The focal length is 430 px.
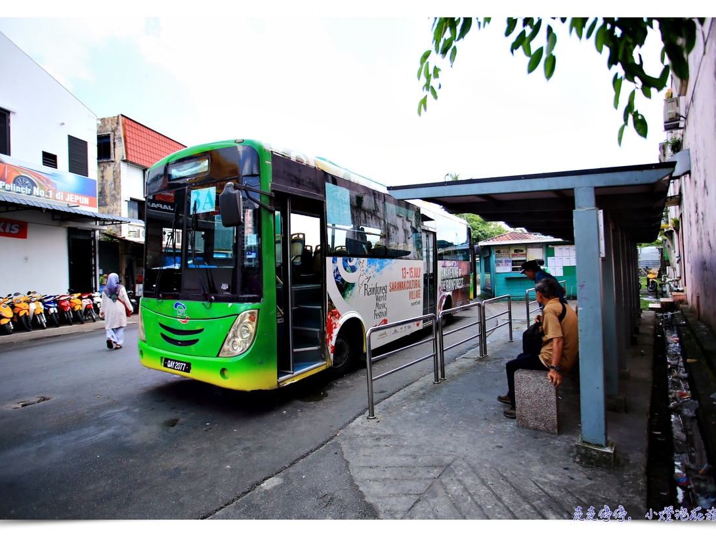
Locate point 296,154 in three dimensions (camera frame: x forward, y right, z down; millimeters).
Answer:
(5534, -780, -1457)

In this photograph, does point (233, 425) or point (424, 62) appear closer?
point (424, 62)

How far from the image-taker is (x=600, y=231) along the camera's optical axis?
3.42 metres

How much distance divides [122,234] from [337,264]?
49.3 feet

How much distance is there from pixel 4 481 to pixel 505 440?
13.9ft

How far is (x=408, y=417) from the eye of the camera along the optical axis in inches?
180

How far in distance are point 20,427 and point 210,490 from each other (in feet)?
9.55

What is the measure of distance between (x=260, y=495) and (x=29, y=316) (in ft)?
39.3

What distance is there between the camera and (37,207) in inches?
486

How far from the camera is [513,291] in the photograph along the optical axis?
19.3m

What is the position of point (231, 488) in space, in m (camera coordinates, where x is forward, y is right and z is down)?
(3.31, -0.97, 1.68)

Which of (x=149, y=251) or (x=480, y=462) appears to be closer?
(x=480, y=462)

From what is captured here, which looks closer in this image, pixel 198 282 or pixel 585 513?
pixel 585 513

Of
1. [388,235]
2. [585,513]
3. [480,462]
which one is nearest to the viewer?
[585,513]

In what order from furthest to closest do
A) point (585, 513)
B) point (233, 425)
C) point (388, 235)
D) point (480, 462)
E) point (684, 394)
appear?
point (388, 235)
point (684, 394)
point (233, 425)
point (480, 462)
point (585, 513)

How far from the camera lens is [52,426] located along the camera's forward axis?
4716mm

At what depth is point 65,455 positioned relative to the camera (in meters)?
4.00

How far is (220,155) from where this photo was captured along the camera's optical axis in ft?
16.4

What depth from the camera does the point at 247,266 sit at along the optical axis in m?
4.76

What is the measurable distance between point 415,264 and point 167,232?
494 cm

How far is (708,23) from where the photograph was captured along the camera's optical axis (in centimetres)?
451

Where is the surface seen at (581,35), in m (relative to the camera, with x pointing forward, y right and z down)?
(2.24, 1.16, -1.21)

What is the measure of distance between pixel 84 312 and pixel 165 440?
1157cm
